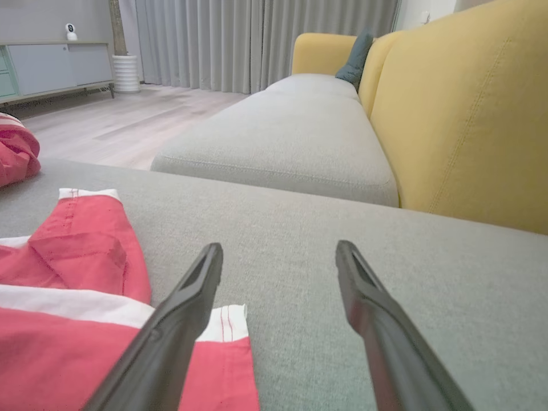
**Find the distance between the leg hem seen at <229, 320> and the camera. (in mm) Roughly is fine.**
186

**Distance from camera to the surface at <76, 292>: does it exceed 72mm?**
Yep.

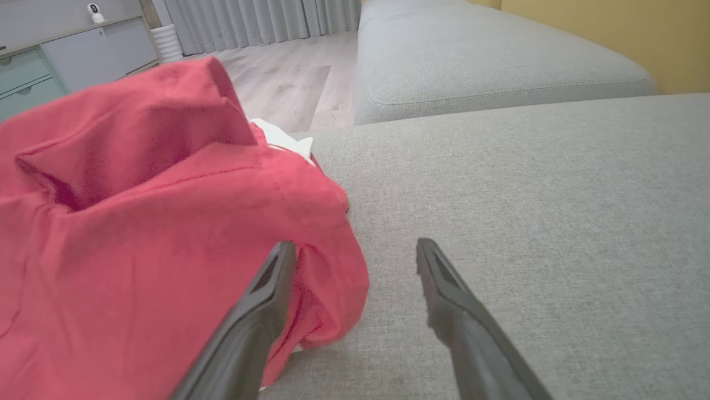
**Find the distance between the red cloth seen at <142, 234> and the camera. (in mm) Roughly is fine.**
103

**Distance from camera to the surface at <256, 66>: does it exceed 4000mm?**
Nope.

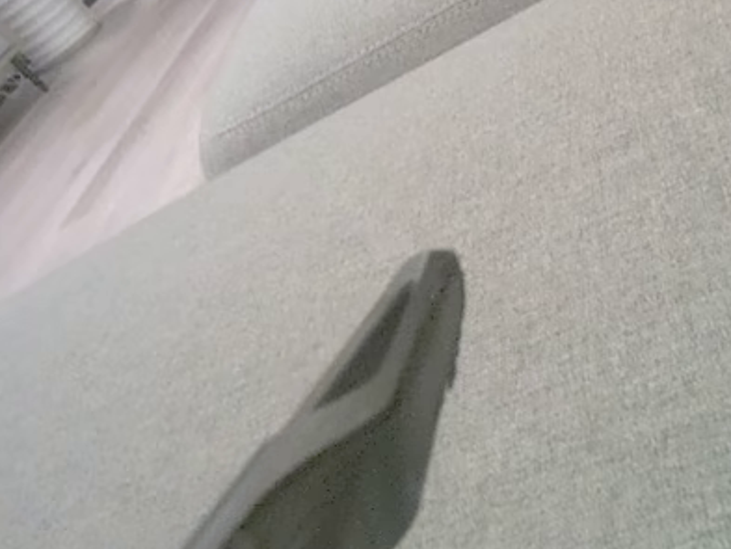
**Find the distance between the surface at <536, 73> and the camera. (in mm) Roughly is fine.**
333

**Distance from camera to the surface at <108, 477>: does it exceed 690mm?**
Nope.

